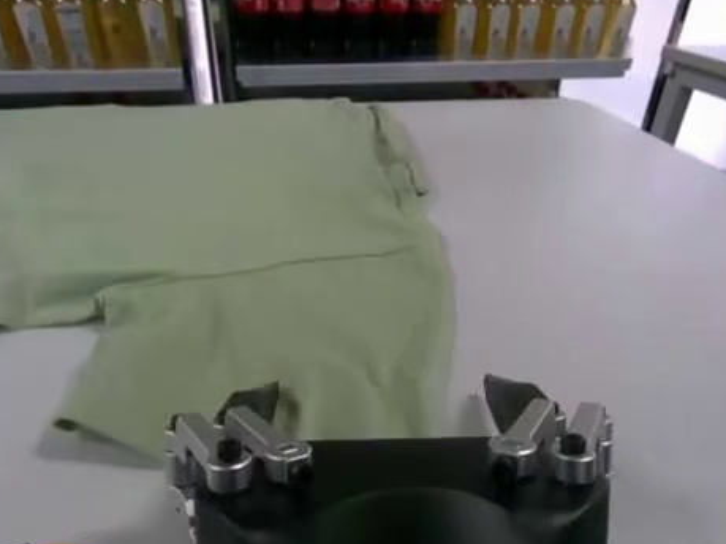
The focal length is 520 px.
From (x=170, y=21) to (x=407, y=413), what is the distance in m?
1.025

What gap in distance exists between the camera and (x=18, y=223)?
347 millimetres

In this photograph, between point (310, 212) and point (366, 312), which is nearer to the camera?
point (366, 312)

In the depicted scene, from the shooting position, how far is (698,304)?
0.945 feet

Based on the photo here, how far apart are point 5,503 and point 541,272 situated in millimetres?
280

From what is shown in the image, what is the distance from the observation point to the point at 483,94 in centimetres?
134.9

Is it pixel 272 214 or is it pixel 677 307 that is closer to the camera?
pixel 677 307

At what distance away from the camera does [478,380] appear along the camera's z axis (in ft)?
0.779

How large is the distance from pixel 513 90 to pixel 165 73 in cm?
84.0

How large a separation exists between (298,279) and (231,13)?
2.891 feet

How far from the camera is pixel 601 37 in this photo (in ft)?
3.765

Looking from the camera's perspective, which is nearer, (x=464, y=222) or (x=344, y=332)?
(x=344, y=332)

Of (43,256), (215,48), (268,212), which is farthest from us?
(215,48)

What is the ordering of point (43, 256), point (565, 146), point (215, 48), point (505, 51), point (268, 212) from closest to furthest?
point (43, 256), point (268, 212), point (565, 146), point (215, 48), point (505, 51)

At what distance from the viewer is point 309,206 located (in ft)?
1.236

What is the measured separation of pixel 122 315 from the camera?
268 mm

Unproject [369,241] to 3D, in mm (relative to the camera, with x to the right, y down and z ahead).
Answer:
(4, -20, 336)

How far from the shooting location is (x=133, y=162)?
1.454ft

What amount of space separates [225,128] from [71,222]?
20.6 cm

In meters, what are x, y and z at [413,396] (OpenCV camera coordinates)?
(0.022, 0.055, 0.227)

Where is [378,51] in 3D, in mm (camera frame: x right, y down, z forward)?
(34, -469, 1102)

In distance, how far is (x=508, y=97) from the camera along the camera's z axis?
1.323m

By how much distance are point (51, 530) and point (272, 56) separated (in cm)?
104.8
